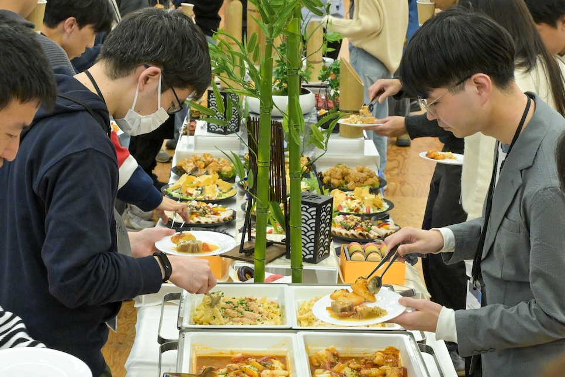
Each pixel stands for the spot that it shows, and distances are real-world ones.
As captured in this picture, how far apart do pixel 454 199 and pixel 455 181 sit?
0.08 meters

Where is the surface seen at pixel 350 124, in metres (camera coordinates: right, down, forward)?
(0.32, -0.30, 4.02)

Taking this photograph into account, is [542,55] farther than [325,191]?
No

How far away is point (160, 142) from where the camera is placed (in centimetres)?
567

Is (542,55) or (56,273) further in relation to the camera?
(542,55)

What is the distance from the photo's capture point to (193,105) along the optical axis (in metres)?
2.25

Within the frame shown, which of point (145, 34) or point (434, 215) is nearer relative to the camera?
point (145, 34)

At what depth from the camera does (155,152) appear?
18.3 feet

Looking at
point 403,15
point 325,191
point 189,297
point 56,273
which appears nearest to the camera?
point 56,273

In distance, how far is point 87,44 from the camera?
10.7ft

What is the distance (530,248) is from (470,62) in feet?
1.38

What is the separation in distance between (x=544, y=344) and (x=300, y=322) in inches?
24.5

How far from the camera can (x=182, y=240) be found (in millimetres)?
2575

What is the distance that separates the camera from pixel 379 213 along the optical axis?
322 centimetres

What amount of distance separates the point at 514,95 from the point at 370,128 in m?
1.79

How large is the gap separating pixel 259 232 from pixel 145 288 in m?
0.62

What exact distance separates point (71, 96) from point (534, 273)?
1042 mm

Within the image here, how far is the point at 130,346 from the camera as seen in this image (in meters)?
3.78

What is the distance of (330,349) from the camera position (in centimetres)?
207

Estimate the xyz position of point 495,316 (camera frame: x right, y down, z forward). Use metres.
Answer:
(0.46, 0.27, 1.80)

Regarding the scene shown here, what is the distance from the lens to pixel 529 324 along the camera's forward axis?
1745 millimetres

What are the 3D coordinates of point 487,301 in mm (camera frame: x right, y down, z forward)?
(470, 258, 1935)

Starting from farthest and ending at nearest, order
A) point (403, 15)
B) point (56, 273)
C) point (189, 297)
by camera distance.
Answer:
point (403, 15)
point (189, 297)
point (56, 273)
